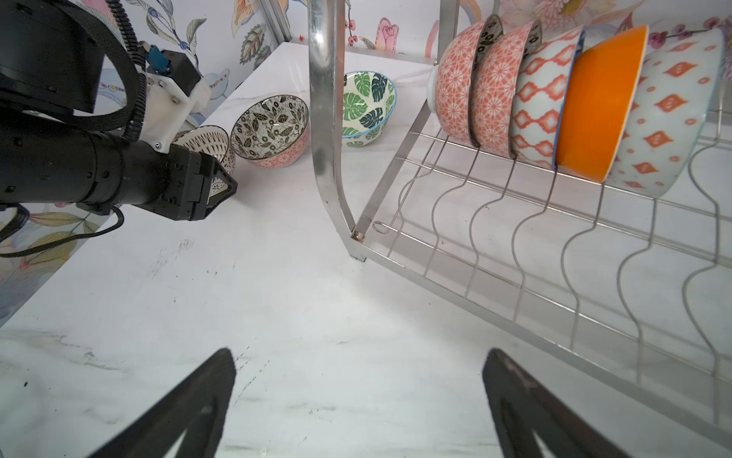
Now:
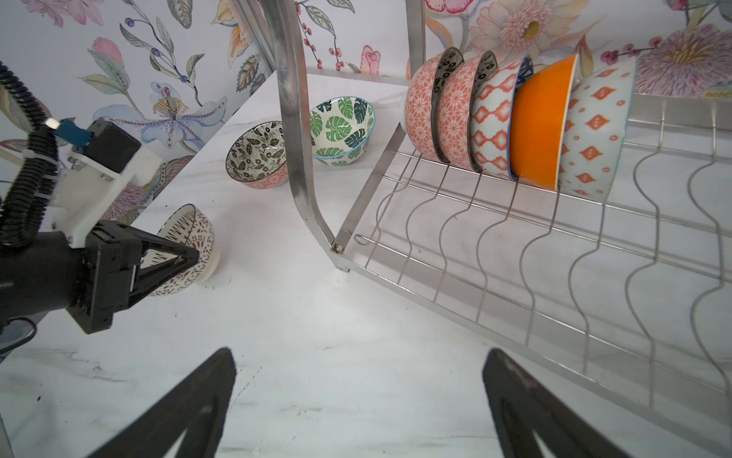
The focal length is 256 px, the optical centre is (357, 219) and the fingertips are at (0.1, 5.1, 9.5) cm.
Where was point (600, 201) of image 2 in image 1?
[653, 196]
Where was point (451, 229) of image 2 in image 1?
[482, 220]
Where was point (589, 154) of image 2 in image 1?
[655, 140]
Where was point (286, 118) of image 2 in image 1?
[315, 78]
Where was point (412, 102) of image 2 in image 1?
[447, 76]
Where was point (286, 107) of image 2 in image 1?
[317, 64]
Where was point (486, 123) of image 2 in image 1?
[533, 101]
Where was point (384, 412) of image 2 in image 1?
[404, 415]
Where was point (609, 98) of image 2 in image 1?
[688, 75]
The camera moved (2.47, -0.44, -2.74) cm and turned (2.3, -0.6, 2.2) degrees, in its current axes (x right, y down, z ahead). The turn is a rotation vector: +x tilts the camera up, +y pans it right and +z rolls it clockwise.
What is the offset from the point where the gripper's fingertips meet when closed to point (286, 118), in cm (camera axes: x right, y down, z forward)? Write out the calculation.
In image 1: (315, 78)
Lens distortion: small
Without the rotation = (315, 78) rotated by (-2.3, 0.6, -2.2) degrees = (314, 93)
Shift in x = 314 − 286 = 28 px
Pixels from centre = 314 − 357 = -43 px
Depth = (focal length × move right − pixels from centre × move ahead) ÷ shift = (256 × 2.47 − (-43) × (-2.74)) ÷ 28 = (632.32 − 117.82) ÷ 28 = 514.5 ÷ 28 = 18.4 cm
Right of the camera ≈ -5.1 cm
Down from the camera ≈ -6.8 cm
From the fingertips = (right, down, depth) − fingertips = (-5.1, -6.8, 18.4) − (0.1, 5.1, 9.5) = (-5.2, -11.9, 8.9) cm
Between the fingers? no
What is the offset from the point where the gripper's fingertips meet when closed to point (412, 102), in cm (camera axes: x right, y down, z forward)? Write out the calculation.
In image 1: (447, 76)
Lens distortion: small
Without the rotation = (447, 76) rotated by (-2.3, 0.6, -2.2) degrees = (443, 85)
Shift in x = 443 − 412 = 31 px
Pixels from centre = 443 − 357 = 86 px
Depth = (focal length × move right − pixels from centre × move ahead) ÷ shift = (256 × 2.47 − 86 × (-2.74)) ÷ 31 = (632.32 − (-235.64)) ÷ 31 = 867.96 ÷ 31 = 28.0 cm
Right of the camera ≈ 6.1 cm
Down from the camera ≈ -11.9 cm
From the fingertips = (right, down, depth) − fingertips = (6.1, -11.9, 28.0) − (0.1, 5.1, 9.5) = (6.0, -17.0, 18.5) cm
Between the fingers? no
